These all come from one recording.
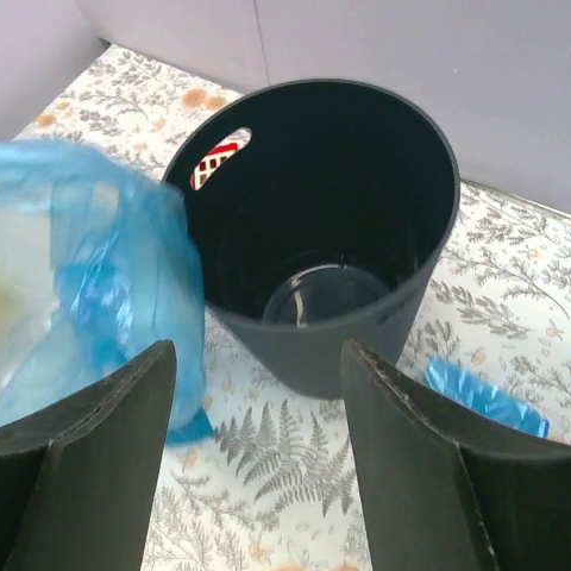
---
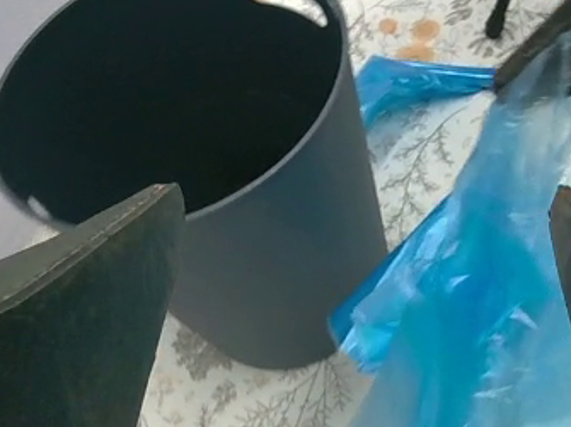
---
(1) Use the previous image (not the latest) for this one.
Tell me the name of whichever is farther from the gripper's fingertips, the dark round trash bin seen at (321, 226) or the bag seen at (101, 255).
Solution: The dark round trash bin.
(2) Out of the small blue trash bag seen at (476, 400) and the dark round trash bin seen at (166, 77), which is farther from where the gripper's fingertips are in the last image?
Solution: The dark round trash bin.
